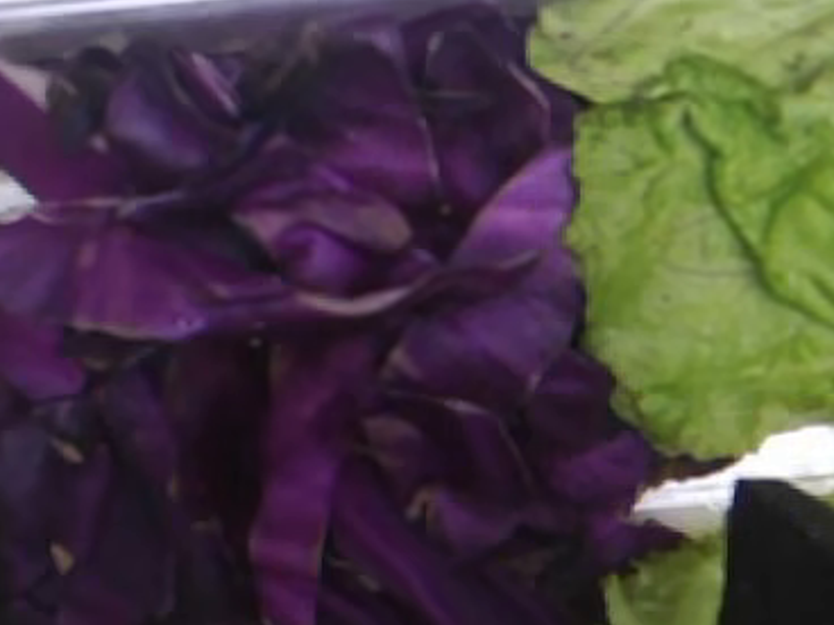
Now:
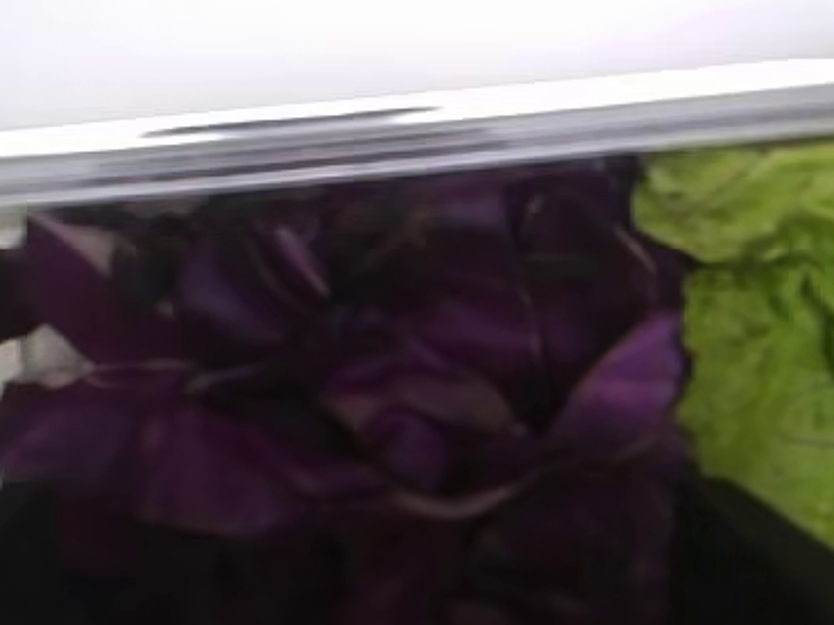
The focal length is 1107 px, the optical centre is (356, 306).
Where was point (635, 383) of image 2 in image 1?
[529, 211]
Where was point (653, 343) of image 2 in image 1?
[546, 173]
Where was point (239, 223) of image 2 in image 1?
[159, 54]
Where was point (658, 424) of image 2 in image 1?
[549, 245]
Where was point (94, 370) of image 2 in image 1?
[38, 206]
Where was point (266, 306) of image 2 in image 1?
[185, 132]
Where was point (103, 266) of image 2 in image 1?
[40, 99]
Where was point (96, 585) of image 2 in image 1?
[42, 398]
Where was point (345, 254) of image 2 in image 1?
[254, 80]
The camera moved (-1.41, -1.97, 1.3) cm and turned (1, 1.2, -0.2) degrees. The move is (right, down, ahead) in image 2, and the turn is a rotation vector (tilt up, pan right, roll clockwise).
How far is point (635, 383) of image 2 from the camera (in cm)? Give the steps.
Same point in image 1: (529, 211)
Lens distortion: small
With the camera's turn undone = (529, 211) rotated by (-1, -1.2, 0.2) degrees = (505, 231)
Disparity in y = 231 − 383 = -152 px
Pixels from centre = 231 − 306 = -75 px
Depth = (focal length × move down − pixels from centre × move ahead) ÷ disparity = (1107 × (-1.97) − (-75) × 1.3) ÷ (-152) = (-2180.79 − (-97.5)) ÷ (-152) = -2083.29 ÷ (-152) = 13.7 cm
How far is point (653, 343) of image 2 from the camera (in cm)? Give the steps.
Same point in image 1: (546, 173)
Lens distortion: small
With the camera's turn undone = (546, 173) rotated by (-1, -1.2, 0.2) degrees = (522, 194)
Disparity in y = 194 − 343 = -149 px
Pixels from centre = 194 − 306 = -112 px
Depth = (focal length × move down − pixels from centre × move ahead) ÷ disparity = (1107 × (-1.97) − (-112) × 1.3) ÷ (-149) = (-2180.79 − (-145.6)) ÷ (-149) = -2035.19 ÷ (-149) = 13.7 cm
